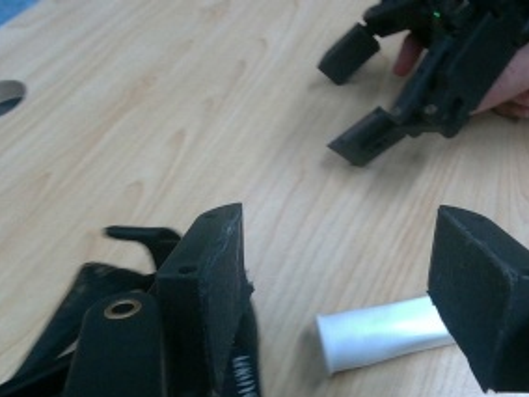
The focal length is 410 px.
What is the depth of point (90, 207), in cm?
24.7
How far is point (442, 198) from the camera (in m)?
0.232
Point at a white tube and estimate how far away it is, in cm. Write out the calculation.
Location: (371, 334)
Opposite edges: (378, 306), (390, 357)
Span in the image = √((390 − 378)² + (357 − 306)²) = 52 px
Actual span ≈ 2.2 cm
Depth = focal length × actual span / span in the image = 410 × 2.2 / 52 = 17.3 cm
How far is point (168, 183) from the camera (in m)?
0.253
